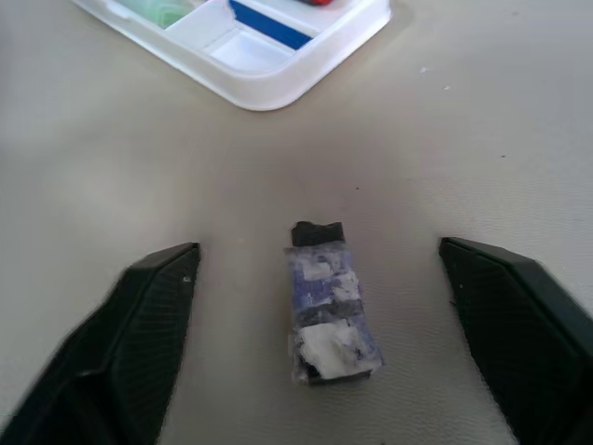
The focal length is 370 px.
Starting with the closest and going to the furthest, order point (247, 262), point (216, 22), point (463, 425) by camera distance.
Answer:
1. point (463, 425)
2. point (247, 262)
3. point (216, 22)

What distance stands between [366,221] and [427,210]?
0.02 metres

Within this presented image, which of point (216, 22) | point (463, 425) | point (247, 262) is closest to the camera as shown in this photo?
point (463, 425)

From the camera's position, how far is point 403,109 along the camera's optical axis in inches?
4.96

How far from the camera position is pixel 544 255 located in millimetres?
97

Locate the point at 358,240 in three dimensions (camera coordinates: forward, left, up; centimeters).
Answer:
(10.2, -1.7, -0.5)

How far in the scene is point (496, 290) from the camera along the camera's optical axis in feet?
0.24

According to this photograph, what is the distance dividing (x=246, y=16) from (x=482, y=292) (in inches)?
5.57

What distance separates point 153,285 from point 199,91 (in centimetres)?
9.8

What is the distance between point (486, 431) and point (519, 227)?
0.05 m

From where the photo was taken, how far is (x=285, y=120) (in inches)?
5.10

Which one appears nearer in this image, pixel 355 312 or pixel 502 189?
pixel 355 312

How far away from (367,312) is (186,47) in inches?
4.48

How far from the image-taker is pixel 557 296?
0.209 feet

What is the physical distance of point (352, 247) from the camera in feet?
0.34

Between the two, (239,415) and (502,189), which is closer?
(239,415)

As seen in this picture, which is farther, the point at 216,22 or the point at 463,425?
the point at 216,22

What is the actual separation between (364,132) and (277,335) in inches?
2.80

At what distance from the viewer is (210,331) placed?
93 millimetres

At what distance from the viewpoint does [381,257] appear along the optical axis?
9.8 centimetres

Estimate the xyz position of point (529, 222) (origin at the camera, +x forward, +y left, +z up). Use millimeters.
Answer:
(100, -63, 0)

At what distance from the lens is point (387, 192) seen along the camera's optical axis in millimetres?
109

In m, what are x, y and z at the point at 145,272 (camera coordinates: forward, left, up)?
(0.071, 0.029, -0.010)
